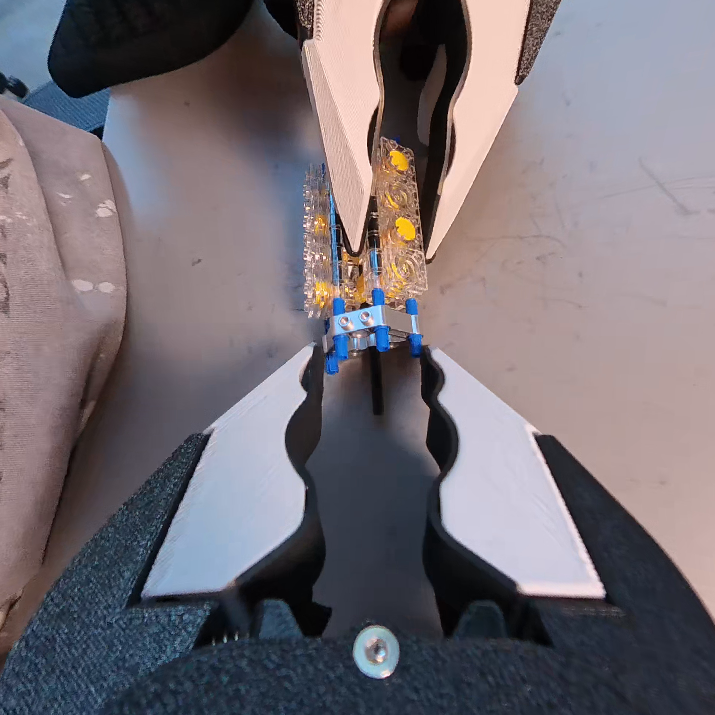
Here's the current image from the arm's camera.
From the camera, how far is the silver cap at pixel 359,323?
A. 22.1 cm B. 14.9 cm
B. 14.9 cm
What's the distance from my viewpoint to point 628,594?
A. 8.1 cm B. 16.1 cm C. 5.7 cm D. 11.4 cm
C. 5.7 cm
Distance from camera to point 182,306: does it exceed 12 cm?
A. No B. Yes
B. Yes
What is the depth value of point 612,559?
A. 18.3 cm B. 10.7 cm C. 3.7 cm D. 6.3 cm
D. 6.3 cm
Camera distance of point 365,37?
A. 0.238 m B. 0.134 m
B. 0.134 m
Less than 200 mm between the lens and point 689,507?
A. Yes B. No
A. Yes
